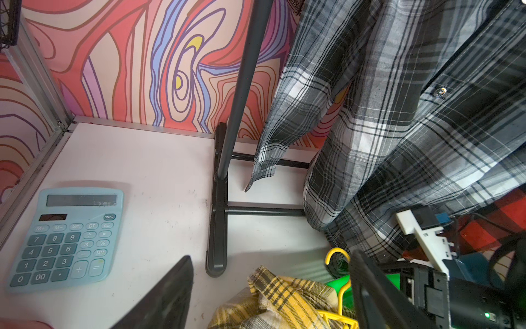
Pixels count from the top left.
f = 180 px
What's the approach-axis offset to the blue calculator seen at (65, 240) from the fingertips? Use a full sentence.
The approach-axis offset between the TCP and the blue calculator seen at (65, 240) is 6.0 inches.
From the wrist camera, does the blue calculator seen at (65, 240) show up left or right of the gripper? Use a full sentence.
To bring the tool in line with the blue calculator seen at (65, 240), nudge it left.
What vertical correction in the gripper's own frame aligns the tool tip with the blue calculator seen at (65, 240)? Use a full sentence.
The up/down move of the end effector in its own frame that lines it up with the blue calculator seen at (65, 240) is 6.0 inches down.
